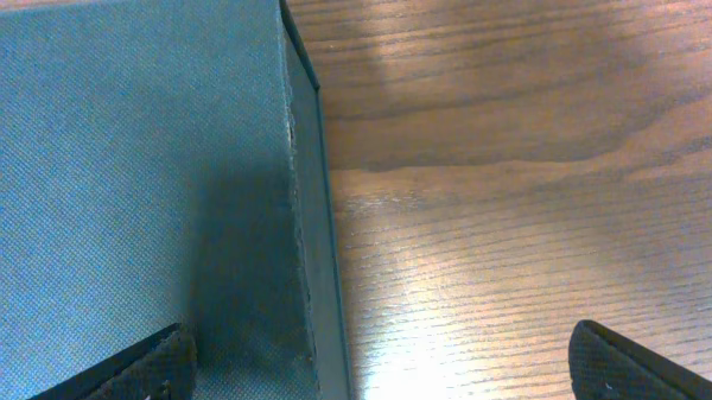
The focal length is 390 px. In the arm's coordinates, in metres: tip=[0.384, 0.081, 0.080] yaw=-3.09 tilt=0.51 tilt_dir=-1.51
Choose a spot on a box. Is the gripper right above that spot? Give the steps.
Box: pixel (167, 215)
Where the gripper would land: (377, 298)
Gap right in the picture ≈ -0.064 m
Gap up in the picture ≈ 0.035 m
Picture right, in the arm's axes = (cos(yaw), sin(yaw)) = (cos(-3.09), sin(-3.09)) = (-0.999, -0.052)
Picture up, in the arm's axes = (-sin(yaw), cos(yaw)) = (0.052, -0.999)
Move = gap right × picture right + gap up × picture up = -0.064 × (-0.999, -0.052) + 0.035 × (0.052, -0.999) = (0.066, -0.032) m
New position = tip + move = (0.384, 0.081) + (0.066, -0.032) = (0.450, 0.049) m
Length of the move = √(0.066² + (-0.032)²) = 0.073 m
Lined up (within 0.02 m)? 0.073 ≥ 0.02, so no
